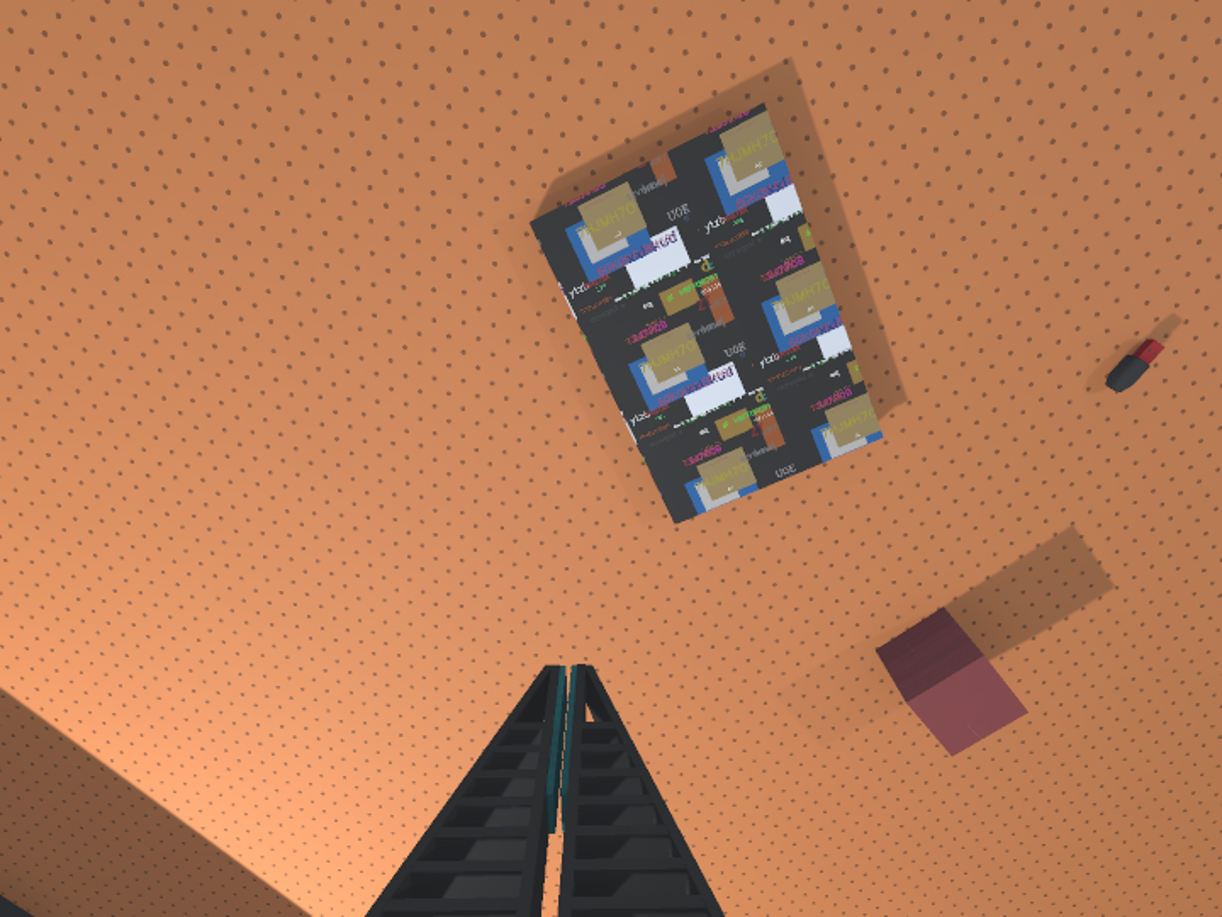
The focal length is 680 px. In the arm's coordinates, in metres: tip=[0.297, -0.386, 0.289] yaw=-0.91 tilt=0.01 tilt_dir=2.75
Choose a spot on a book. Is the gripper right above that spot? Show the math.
Book: at (711, 316)
Where the gripper would land: (601, 385)
Error right in the image ≈ 0.061 m
Error up in the image ≈ 0.041 m
Image right, in the arm's axes = (cos(yaw), sin(yaw)) = (cos(-0.91), sin(-0.91)) = (0.614, -0.790)
Image up, in the arm's axes = (-sin(yaw), cos(yaw)) = (0.790, 0.614)
Move = error right * image right + error up * image up = 0.061 * (0.614, -0.790) + 0.041 * (0.790, 0.614) = (0.070, -0.023) m
Target = tip + move = (0.297, -0.386) + (0.070, -0.023) = (0.367, -0.409) m
Distance to move = sqrt(0.070^2 + (-0.023)^2) = 0.074 m
Lined up (within 0.02 m)? 0.074 >= 0.02, so no
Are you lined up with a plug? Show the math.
Plug: at (1132, 365)
Where the gripper would land: (601, 385)
Error right in the image ≈ 0.294 m
Error up in the image ≈ 0.010 m
Image right, in the arm's axes = (cos(yaw), sin(yaw)) = (cos(-0.91), sin(-0.91)) = (0.614, -0.790)
Image up, in the arm's axes = (-sin(yaw), cos(yaw)) = (0.790, 0.614)
Move = error right * image right + error up * image up = 0.294 * (0.614, -0.790) + 0.010 * (0.790, 0.614) = (0.188, -0.226) m
Target = tip + move = (0.297, -0.386) + (0.188, -0.226) = (0.485, -0.612) m
Distance to move = sqrt(0.188^2 + (-0.226)^2) = 0.294 m
Lined up (within 0.02 m)? 0.294 >= 0.02, so no
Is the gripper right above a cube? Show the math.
Cube: at (949, 681)
Where the gripper would land: (601, 385)
Error right in the image ≈ 0.201 m
Error up in the image ≈ -0.167 m
Image right, in the arm's axes = (cos(yaw), sin(yaw)) = (cos(-0.91), sin(-0.91)) = (0.614, -0.790)
Image up, in the arm's axes = (-sin(yaw), cos(yaw)) = (0.790, 0.614)
Move = error right * image right + error up * image up = 0.201 * (0.614, -0.790) + (-0.167) * (0.790, 0.614) = (-0.009, -0.261) m
Target = tip + move = (0.297, -0.386) + (-0.009, -0.261) = (0.288, -0.647) m
Distance to move = sqrt((-0.009)^2 + (-0.261)^2) = 0.261 m
Lined up (within 0.02 m)? 0.261 >= 0.02, so no
